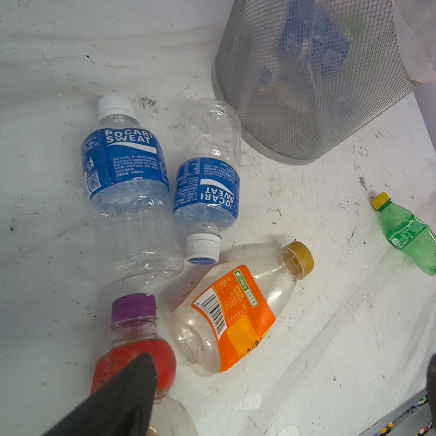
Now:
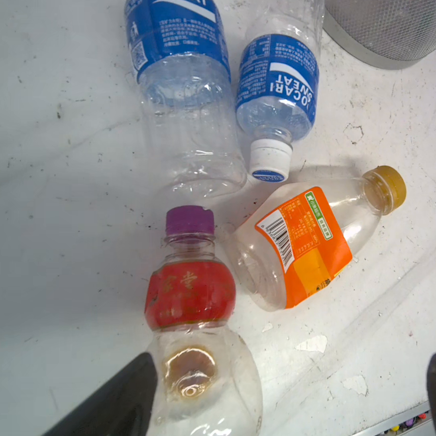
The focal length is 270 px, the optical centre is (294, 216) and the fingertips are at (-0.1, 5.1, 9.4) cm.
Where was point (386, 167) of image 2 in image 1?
[297, 243]
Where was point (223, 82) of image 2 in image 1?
[163, 195]
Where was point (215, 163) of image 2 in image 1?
[157, 259]
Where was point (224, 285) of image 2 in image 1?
[165, 359]
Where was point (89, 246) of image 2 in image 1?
[35, 342]
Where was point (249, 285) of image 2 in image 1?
[188, 356]
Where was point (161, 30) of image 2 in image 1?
[113, 165]
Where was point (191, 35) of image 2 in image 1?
[138, 166]
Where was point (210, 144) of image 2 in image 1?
[153, 245]
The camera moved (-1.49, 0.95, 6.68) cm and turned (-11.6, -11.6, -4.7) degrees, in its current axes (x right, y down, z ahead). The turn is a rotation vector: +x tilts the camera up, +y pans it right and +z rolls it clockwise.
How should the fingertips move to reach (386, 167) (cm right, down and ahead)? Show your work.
Same point in image 1: (297, 243)
Lens distortion: small
Corrected for the turn = (297, 243) rotated by (11.6, 11.6, 4.7) degrees = (353, 190)
Parallax in x = 353 - 386 = -33 px
Pixels from centre = 353 - 294 = 59 px
Depth = (focal length * move right - pixels from centre * move ahead) / parallax = (270 * (-1.49) - 59 * 6.68) / (-33) = (-402.3 - 394.12) / (-33) = -796.42 / (-33) = 24.1 cm
Right of the camera: about 8.3 cm
Down from the camera: about -4.1 cm
Offset = (right, down, depth) - fingertips = (8.3, -4.1, 24.1) - (-0.1, 5.1, 9.4) = (8.4, -9.2, 14.7) cm
Would the fingertips close on that exact spot? no
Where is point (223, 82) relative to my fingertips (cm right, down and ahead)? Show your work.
Same point in image 1: (163, 195)
Lens distortion: small, but non-square pixels can throw off triangulation
Estimated depth: about 17.8 cm
Right of the camera: about -4.7 cm
Down from the camera: about -8.3 cm
Offset = (right, down, depth) - fingertips = (-4.7, -8.3, 17.8) - (-0.1, 5.1, 9.4) = (-4.6, -13.4, 8.4) cm
Would the fingertips close on that exact spot? no
